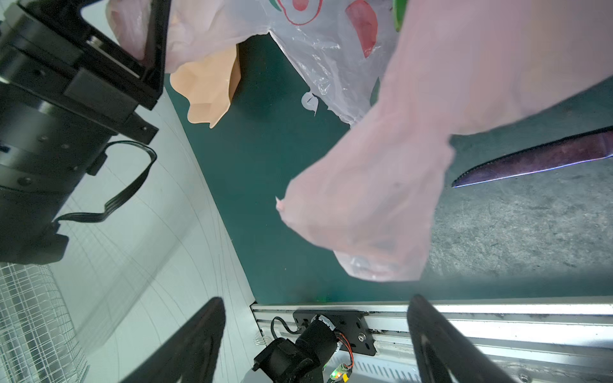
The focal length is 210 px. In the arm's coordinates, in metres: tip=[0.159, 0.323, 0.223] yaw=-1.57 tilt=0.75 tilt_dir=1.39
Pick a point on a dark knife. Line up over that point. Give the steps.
Dark knife: pixel (537, 159)
Where the gripper would land: (439, 180)
Offset right in the picture ~ 0.072 m
Offset up in the picture ~ 0.035 m
Picture right, in the arm's axes = (cos(yaw), sin(yaw)) = (cos(-1.57), sin(-1.57)) = (0.001, -1.000)
Picture up, in the arm's axes = (-sin(yaw), cos(yaw)) = (1.000, 0.001)
Move = offset right * picture right + offset up * picture up = 0.072 * (0.001, -1.000) + 0.035 * (1.000, 0.001) = (0.035, -0.072) m
Target = tip + move = (0.159, 0.323) + (0.035, -0.072) = (0.194, 0.251) m
Length of the move = sqrt(0.035**2 + (-0.072)**2) = 0.080 m
Lined up before moving (within 0.02 m)? 0.080 >= 0.02, so no
